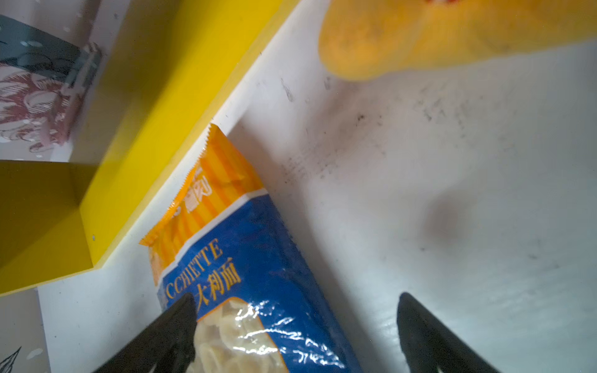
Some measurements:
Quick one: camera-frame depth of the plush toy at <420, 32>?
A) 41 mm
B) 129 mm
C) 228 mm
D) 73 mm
D)
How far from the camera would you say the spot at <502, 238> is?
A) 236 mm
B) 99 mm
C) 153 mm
B)
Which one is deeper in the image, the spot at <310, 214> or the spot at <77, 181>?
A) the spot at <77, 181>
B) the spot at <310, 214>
A)
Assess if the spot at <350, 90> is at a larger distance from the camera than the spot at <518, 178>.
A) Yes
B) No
A)
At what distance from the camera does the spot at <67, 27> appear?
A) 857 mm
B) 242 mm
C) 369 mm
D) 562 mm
C)
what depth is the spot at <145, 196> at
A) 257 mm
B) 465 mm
A)
